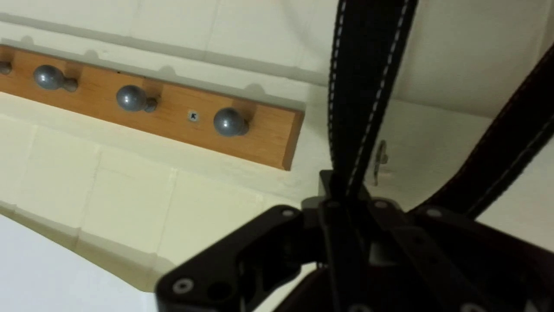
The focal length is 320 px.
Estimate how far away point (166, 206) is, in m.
0.276
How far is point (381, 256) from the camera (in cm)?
10.8
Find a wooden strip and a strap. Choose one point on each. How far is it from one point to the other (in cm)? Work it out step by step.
Wooden strip: at (266, 146), depth ≈ 22.7 cm
Strap: at (520, 131), depth ≈ 13.9 cm
Offset across the image ≈ 11.5 cm
Depth offset = 22.7 − 13.9 = 8.8 cm
Distance = √(offset across the image² + depth offset²) = √(11.5² + 8.8²) = 14.5 cm
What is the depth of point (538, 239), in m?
0.200
